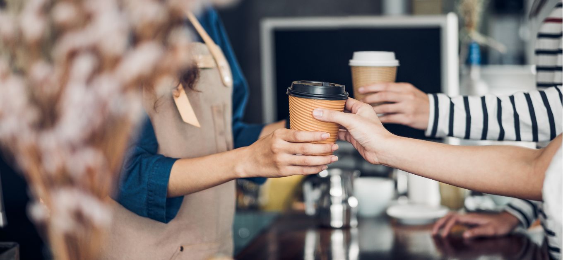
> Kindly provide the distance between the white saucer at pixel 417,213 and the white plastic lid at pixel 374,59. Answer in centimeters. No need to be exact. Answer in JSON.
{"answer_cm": 54}
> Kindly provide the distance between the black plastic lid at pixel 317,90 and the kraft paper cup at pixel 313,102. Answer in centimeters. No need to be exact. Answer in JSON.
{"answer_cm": 2}
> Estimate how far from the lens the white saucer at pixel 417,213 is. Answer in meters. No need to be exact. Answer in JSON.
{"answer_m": 1.46}
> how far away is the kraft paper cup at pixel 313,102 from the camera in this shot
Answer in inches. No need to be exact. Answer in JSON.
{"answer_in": 33}
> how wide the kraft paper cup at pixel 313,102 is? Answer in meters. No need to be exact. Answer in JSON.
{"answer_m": 0.09}
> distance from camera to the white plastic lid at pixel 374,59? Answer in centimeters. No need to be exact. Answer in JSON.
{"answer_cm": 107}
